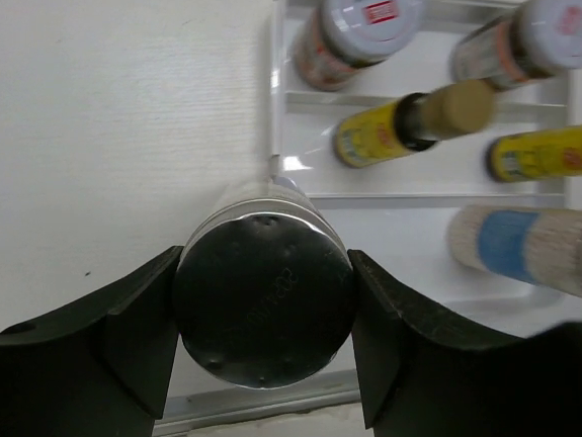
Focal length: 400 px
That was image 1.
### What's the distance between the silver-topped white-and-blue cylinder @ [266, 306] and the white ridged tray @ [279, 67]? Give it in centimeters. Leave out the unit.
22

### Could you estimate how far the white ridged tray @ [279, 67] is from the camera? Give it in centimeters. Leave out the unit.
29

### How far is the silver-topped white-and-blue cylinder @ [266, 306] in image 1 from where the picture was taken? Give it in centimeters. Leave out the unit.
12

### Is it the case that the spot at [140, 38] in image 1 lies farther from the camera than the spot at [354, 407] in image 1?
no

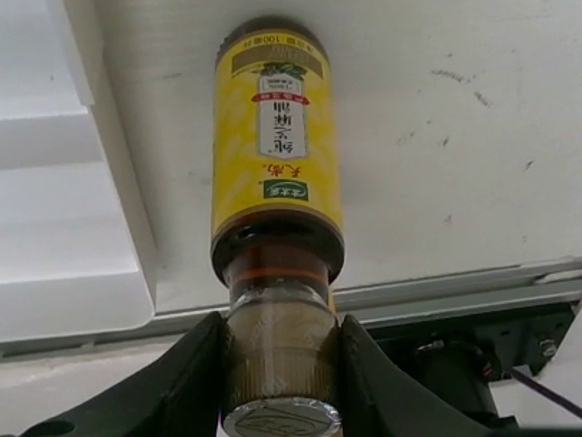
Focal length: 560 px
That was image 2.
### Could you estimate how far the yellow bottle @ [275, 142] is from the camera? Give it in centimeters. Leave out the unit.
17

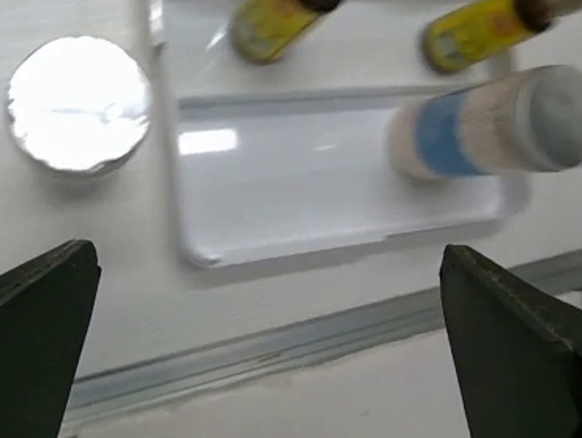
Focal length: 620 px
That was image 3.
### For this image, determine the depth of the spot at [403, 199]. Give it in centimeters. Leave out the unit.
47

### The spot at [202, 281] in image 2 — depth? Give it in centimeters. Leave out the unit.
32

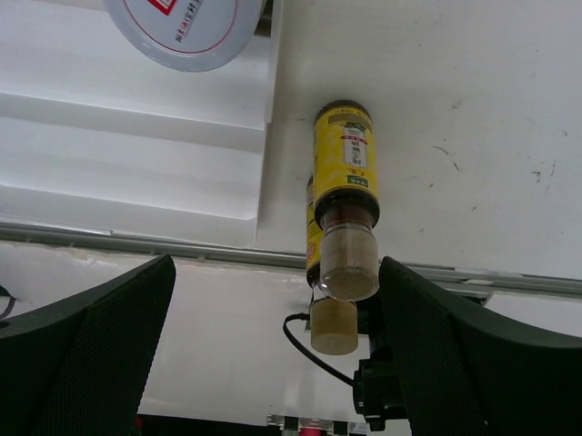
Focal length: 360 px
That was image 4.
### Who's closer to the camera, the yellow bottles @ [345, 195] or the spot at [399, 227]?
yellow bottles @ [345, 195]

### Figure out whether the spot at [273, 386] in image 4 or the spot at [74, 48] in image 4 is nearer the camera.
spot at [74, 48] in image 4

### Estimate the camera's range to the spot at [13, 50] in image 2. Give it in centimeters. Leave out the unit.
21

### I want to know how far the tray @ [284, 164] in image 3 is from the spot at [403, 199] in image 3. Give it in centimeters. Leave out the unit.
10

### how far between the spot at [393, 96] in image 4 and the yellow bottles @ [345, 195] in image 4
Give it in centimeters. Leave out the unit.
11

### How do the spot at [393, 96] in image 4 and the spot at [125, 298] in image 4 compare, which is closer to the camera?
spot at [125, 298] in image 4

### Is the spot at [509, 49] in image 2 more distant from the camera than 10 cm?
yes

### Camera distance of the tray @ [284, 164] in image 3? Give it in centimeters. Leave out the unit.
43

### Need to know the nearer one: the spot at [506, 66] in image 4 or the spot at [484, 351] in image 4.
spot at [484, 351] in image 4

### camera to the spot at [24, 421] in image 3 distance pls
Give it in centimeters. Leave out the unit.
11

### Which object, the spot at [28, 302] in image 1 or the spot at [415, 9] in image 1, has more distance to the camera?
spot at [28, 302] in image 1

